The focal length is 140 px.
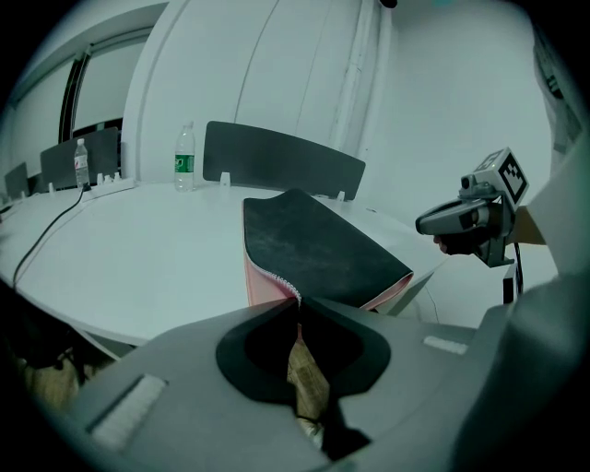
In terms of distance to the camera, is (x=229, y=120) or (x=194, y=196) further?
(x=229, y=120)

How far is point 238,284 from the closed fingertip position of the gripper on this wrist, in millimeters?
81

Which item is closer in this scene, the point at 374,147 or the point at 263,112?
the point at 263,112

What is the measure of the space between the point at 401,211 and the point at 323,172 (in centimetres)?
55.6

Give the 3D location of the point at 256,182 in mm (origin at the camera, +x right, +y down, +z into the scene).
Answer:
(-178, -228, 579)

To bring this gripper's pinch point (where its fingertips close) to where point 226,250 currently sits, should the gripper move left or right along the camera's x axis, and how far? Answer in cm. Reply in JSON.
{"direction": "left", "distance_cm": 11.1}

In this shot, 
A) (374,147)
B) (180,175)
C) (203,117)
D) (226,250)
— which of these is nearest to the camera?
(226,250)

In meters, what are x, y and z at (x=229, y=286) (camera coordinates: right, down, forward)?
(-0.074, 0.057, 0.138)

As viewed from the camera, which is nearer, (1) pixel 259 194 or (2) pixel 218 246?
(2) pixel 218 246

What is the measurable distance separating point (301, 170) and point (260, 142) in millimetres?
223

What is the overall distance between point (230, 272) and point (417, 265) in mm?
399

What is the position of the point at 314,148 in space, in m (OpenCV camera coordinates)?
(0.081, -0.393, 0.583)

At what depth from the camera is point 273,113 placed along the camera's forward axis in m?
0.544

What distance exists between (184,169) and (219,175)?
174mm

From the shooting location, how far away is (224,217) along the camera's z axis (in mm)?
281

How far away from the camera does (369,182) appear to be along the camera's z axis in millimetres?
913

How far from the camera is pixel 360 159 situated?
738 mm

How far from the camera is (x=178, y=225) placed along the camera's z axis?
0.210m

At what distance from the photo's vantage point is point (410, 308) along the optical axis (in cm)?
61.2

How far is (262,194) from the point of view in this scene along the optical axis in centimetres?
51.9

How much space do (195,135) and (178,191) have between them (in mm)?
317

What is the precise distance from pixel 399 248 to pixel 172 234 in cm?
53.3

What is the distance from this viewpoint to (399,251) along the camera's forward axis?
0.331 m

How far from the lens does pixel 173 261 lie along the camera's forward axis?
0.463 ft

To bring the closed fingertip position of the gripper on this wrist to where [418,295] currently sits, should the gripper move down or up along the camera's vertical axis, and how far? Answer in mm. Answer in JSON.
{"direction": "down", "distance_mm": 288}

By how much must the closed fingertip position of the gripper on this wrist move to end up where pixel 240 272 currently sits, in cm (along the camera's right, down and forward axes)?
(-7.8, -0.6, 5.0)

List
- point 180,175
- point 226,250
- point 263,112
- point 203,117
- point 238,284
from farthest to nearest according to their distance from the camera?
point 263,112
point 203,117
point 180,175
point 226,250
point 238,284
